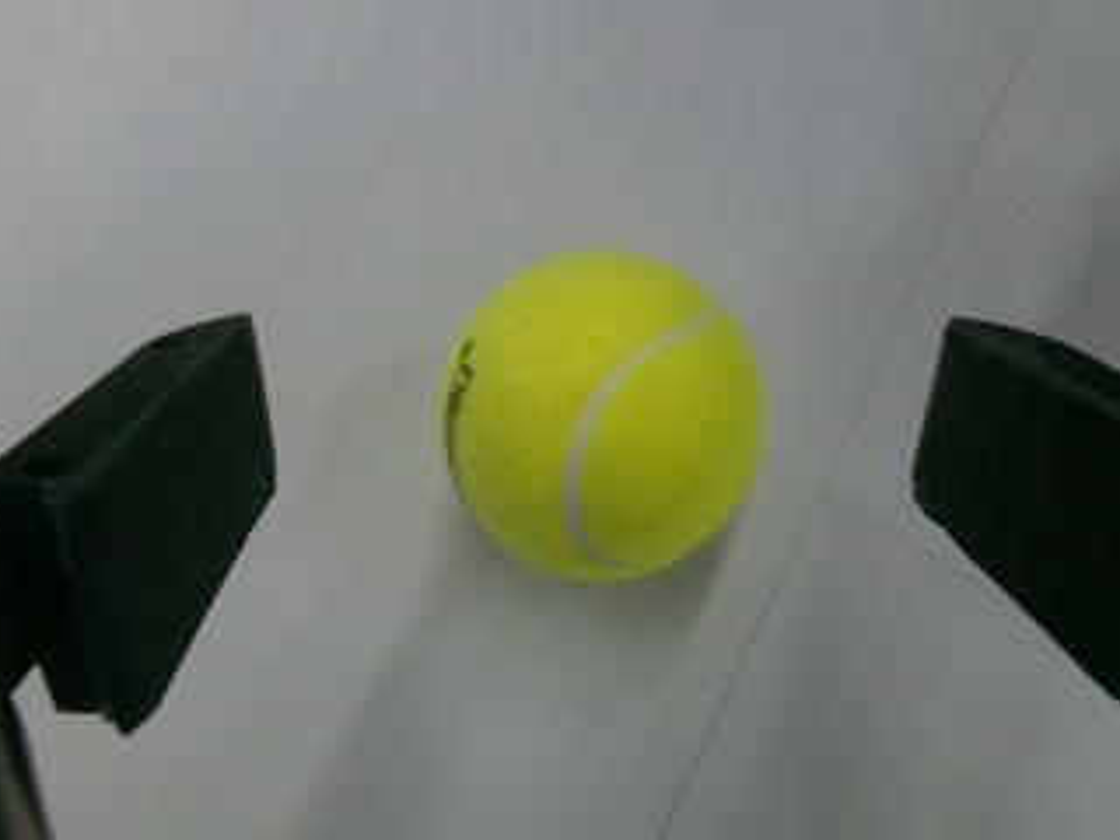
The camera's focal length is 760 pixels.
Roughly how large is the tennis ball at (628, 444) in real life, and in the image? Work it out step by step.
Real size ≈ 6.1 cm
Edges: (485, 301), (713, 529)
Size in the image = √((713 - 485)² + (529 - 301)²) = 322 px
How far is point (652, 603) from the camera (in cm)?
17.9
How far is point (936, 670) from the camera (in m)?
0.18
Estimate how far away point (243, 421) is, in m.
0.09
